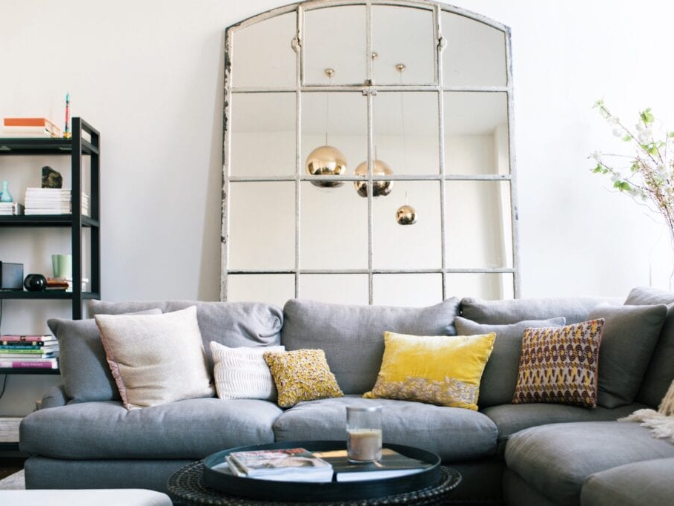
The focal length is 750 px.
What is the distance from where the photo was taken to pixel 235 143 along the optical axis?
14.0 ft

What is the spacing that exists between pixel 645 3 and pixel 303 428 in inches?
129

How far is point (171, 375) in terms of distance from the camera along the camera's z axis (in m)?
3.05

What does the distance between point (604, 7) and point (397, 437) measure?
3.00 metres

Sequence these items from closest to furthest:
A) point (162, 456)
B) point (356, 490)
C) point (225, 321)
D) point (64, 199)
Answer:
point (356, 490) < point (162, 456) < point (225, 321) < point (64, 199)

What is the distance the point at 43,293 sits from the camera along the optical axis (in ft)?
13.2

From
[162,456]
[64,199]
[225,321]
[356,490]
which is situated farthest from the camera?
[64,199]

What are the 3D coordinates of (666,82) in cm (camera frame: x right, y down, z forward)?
(193, -99, 433)

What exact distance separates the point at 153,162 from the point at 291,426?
85.0 inches

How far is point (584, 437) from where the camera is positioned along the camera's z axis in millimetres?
2232

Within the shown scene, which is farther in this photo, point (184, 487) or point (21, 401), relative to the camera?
point (21, 401)

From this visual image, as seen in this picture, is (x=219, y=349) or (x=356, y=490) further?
(x=219, y=349)

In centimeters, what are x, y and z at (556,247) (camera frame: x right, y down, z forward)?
(126, -3, 426)

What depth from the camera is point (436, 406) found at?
9.59ft

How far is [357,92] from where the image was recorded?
4.28 metres

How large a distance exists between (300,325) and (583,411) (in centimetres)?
130

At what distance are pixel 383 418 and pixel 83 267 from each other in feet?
7.60

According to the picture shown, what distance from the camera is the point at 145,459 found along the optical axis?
2774mm

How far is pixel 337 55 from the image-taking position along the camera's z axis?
431cm

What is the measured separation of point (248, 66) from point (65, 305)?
1.74 m

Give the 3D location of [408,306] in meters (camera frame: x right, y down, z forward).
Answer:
(0.37, 0.28, 3.86)

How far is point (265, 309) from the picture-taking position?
3483mm

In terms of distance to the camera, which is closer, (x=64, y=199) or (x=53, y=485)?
(x=53, y=485)
